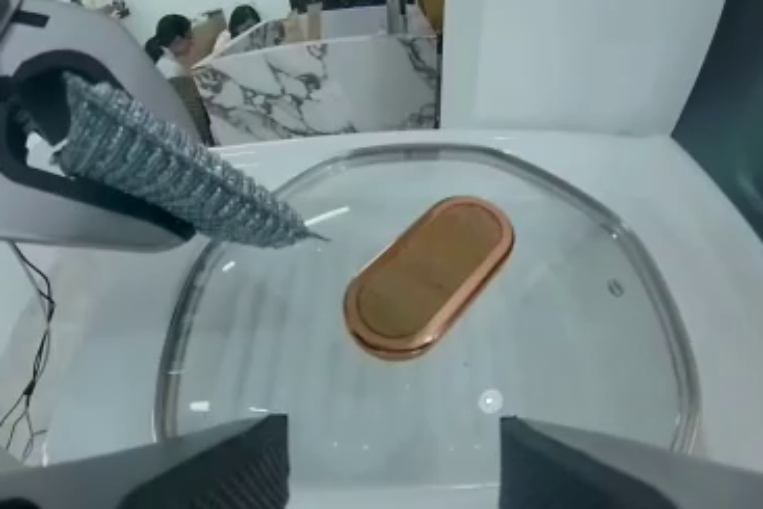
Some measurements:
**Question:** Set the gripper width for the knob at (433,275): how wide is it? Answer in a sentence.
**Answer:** A grasp on the knob at (433,275) requires a jaw opening of about 3.4 cm.

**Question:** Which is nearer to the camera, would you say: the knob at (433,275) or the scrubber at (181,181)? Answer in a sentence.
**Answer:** Between the knob at (433,275) and the scrubber at (181,181), the lens is nearest to the scrubber.

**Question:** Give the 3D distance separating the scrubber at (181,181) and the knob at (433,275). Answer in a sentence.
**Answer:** The Euclidean distance from the scrubber at (181,181) to the knob at (433,275) measures 8.3 cm.

